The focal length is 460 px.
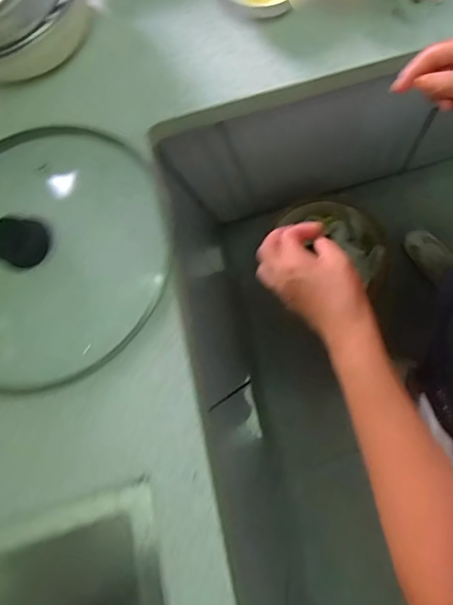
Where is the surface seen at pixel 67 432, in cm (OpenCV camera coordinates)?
(-16.3, 12.1, 58.3)

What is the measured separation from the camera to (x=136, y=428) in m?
0.585

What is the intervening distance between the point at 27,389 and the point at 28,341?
2.07 inches

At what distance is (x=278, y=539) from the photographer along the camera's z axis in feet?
5.746

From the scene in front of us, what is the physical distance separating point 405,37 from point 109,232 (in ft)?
1.625

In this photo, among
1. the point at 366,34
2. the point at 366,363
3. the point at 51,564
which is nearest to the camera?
the point at 366,363

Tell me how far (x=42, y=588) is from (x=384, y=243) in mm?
826

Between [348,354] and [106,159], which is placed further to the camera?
[106,159]

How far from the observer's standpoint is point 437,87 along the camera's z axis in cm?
32.6

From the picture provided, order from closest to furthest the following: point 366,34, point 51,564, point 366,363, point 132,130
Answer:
point 366,363, point 366,34, point 132,130, point 51,564

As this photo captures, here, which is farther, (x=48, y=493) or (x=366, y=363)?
(x=48, y=493)

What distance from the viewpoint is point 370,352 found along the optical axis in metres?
0.380

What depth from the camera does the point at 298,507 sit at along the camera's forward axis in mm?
1829

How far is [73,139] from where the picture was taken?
593 millimetres

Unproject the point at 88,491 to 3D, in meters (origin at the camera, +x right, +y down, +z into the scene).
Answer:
(-0.135, 0.178, 0.580)

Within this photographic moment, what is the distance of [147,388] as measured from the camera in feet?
1.936

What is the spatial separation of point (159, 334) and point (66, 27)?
44.3 cm

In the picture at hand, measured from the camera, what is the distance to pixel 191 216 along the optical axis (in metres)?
1.361

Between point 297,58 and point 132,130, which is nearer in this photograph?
point 297,58

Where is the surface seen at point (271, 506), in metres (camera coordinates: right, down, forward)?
(0.182, 0.644, 1.816)

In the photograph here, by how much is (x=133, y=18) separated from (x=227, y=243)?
85.2cm

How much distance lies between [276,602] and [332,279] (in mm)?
1472

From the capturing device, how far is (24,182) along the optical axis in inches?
23.50
